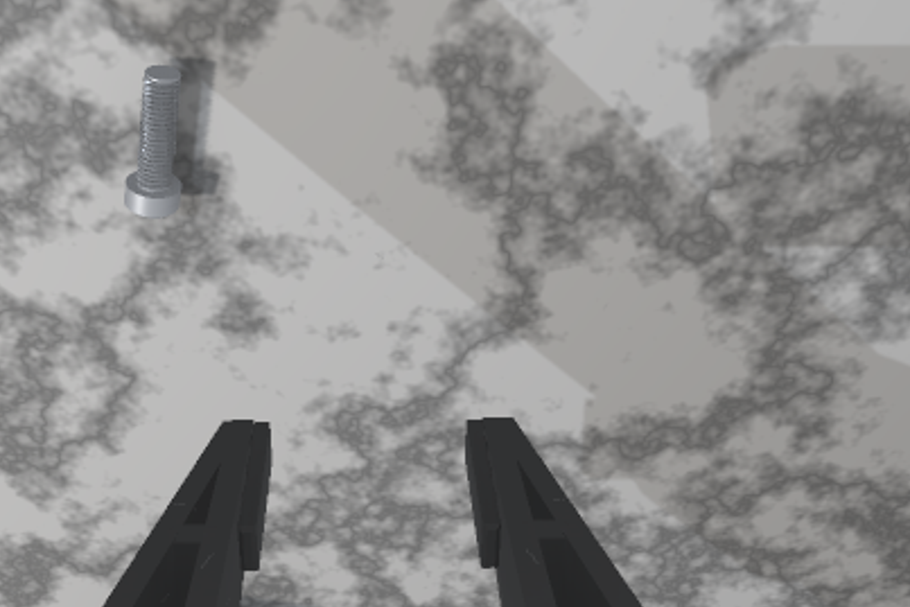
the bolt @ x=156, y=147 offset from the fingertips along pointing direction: 0.12 m
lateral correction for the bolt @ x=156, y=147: 0.04 m left
